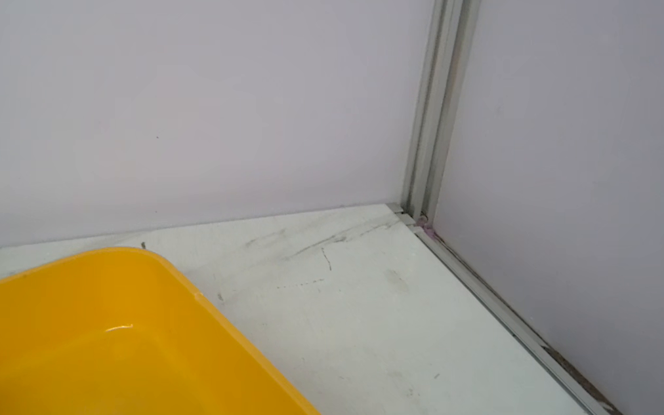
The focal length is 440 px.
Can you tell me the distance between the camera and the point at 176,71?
0.426 m

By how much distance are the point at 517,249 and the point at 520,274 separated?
0.073 ft

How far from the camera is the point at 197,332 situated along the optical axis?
259 millimetres

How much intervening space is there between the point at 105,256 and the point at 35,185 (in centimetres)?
19.8

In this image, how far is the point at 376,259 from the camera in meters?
0.433

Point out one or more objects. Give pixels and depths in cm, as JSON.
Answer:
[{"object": "orange tub", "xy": [109, 406], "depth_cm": 24.8}]

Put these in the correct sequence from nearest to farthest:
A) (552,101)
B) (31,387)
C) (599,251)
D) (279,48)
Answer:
(31,387), (599,251), (552,101), (279,48)

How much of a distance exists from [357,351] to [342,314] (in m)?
0.041

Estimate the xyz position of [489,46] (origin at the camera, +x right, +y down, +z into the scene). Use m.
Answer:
(0.142, -0.139, 0.474)

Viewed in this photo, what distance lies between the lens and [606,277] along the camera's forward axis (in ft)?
1.214

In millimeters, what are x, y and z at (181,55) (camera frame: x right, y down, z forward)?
(-146, -134, 423)

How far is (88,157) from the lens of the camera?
16.59 inches

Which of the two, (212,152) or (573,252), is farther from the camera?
(212,152)

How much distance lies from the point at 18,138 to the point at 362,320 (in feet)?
1.173

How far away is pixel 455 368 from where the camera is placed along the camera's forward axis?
321 mm

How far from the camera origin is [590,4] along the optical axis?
0.380m

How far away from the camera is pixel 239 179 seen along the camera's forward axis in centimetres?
49.2
